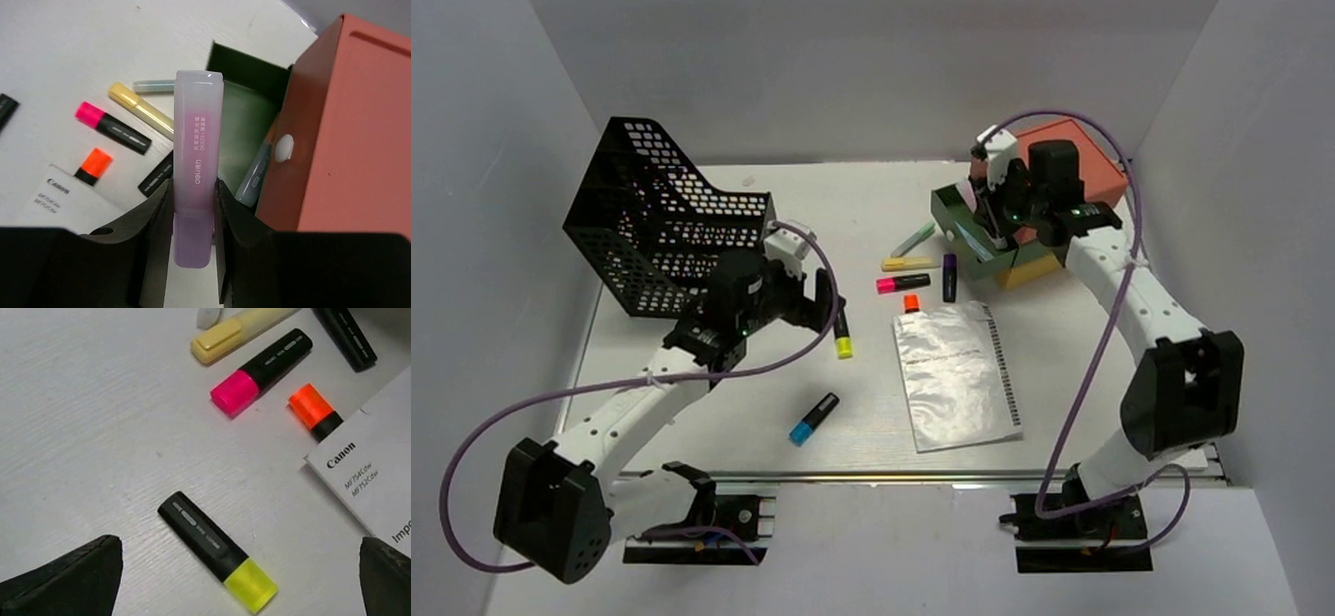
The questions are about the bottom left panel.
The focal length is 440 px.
fingertips to the yellow-capped black highlighter @ x=219, y=552: 16.6 centimeters
